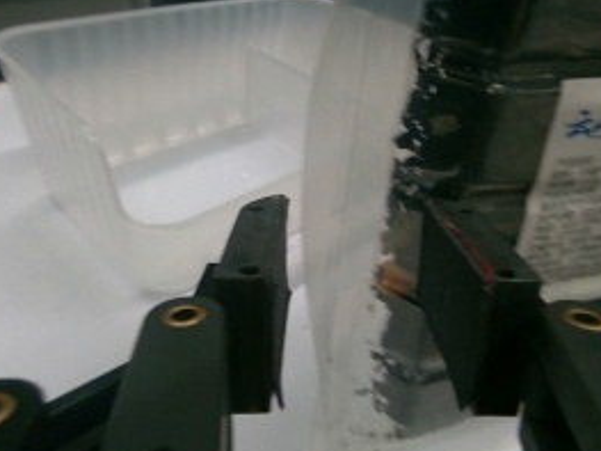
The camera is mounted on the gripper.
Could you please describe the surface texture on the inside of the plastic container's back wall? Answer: It has a row of vertical ridges.
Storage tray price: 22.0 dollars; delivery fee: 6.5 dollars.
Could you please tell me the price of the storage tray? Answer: The storage tray is priced at 22.0 dollars.
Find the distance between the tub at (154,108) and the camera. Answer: ~13.0 in.
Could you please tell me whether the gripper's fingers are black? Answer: Yes, the gripper's fingers are black.
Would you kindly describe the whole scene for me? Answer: A dark gripper is positioned around a packaged item with a whitish edge and a dark, shiny section bearing a printed label. Behind it, an open, translucent plastic container rests on a white surface.
